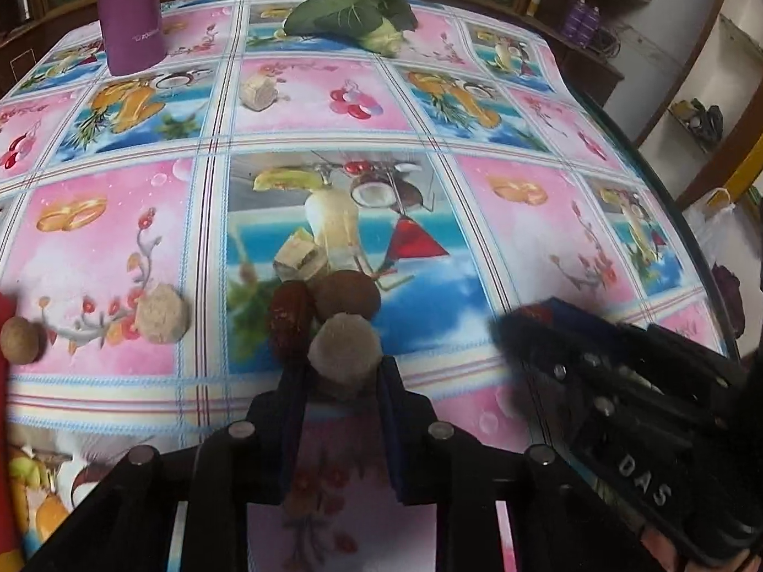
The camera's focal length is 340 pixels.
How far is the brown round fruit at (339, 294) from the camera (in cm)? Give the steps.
Physical size ~ 2.6 cm
Edges: (313, 296), (380, 293)
Size in the image = sqrt((380 - 313)**2 + (296 - 293)**2) = 67 px
Depth = focal length * physical size / size in the image = 340 * 2.6 / 67 = 13.2 cm
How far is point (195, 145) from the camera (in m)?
0.186
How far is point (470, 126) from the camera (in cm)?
24.2
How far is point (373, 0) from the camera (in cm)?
26.0
